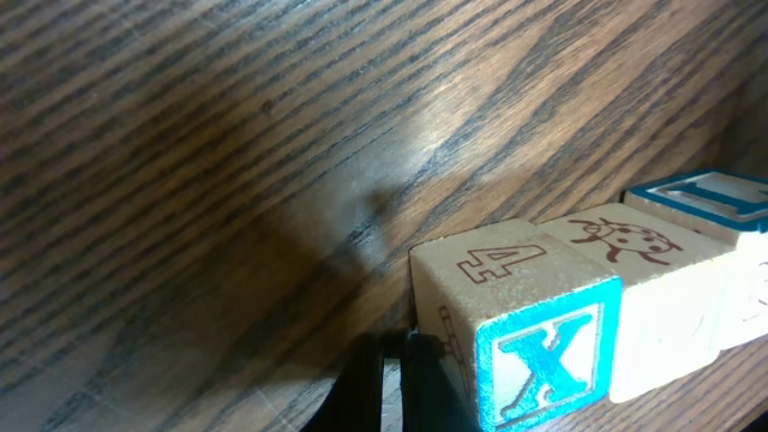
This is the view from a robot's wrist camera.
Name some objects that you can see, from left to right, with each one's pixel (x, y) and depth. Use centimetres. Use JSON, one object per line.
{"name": "wooden alphabet block", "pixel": [526, 323], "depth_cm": 6.6}
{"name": "wooden alphabet block", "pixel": [672, 275], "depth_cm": 7.5}
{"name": "wooden alphabet block", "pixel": [730, 209], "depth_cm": 8.8}

